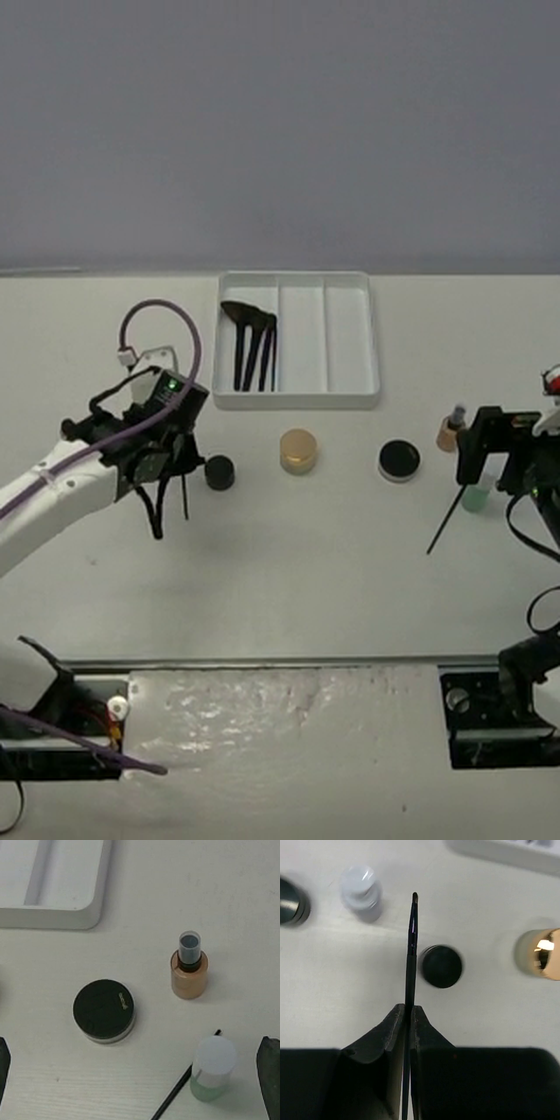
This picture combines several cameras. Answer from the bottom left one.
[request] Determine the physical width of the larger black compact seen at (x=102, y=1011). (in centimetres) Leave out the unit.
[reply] 6.3
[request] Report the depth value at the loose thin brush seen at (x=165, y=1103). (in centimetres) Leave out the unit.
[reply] 40.1
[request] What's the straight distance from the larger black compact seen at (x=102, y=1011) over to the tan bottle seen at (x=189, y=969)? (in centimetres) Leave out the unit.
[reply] 9.8
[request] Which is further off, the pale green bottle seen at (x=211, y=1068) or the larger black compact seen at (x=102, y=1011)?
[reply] larger black compact
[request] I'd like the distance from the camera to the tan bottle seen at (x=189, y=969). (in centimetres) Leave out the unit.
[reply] 39.0
